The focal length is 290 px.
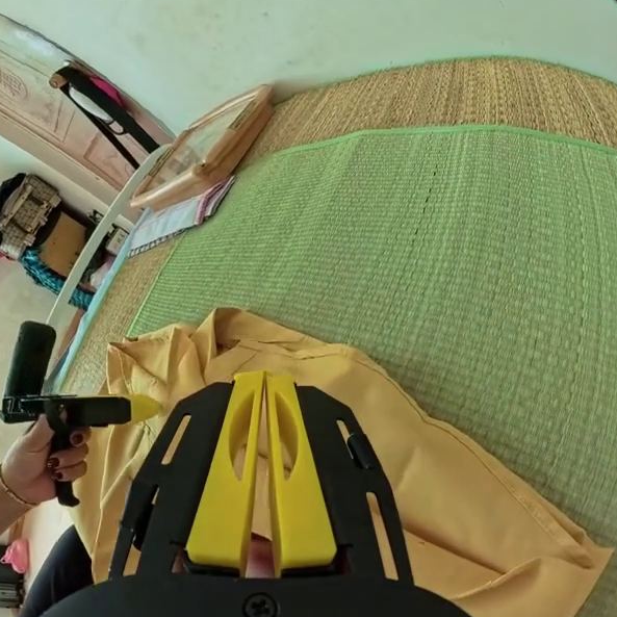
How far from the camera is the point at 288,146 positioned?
22.23 inches

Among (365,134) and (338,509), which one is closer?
(338,509)

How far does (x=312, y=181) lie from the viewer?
0.460m

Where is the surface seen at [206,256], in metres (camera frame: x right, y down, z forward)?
(-0.180, -0.100, 0.512)

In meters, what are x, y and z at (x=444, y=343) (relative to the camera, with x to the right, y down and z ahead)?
(0.119, 0.025, 0.242)

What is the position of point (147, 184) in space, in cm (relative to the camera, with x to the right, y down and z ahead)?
(-46.4, -40.4, 78.4)

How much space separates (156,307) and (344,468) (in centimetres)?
54.2

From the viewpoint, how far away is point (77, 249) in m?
1.885

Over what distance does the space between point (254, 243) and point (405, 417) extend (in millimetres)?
346

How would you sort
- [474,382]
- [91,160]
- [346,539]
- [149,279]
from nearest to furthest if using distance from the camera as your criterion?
[346,539] < [474,382] < [149,279] < [91,160]

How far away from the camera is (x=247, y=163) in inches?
24.40

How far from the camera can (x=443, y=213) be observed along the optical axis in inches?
12.19

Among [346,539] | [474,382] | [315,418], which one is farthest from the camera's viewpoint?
[474,382]

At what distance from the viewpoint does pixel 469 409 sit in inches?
8.07

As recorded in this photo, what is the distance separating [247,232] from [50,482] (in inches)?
17.60

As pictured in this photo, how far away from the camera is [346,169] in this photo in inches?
16.62

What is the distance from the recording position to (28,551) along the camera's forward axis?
1346 millimetres

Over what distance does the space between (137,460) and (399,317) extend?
1.220 ft

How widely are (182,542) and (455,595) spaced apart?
0.201 metres

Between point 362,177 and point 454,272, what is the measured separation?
20.4cm

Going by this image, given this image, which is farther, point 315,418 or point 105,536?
point 105,536

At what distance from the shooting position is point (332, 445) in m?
0.081

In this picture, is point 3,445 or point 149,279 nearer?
point 149,279
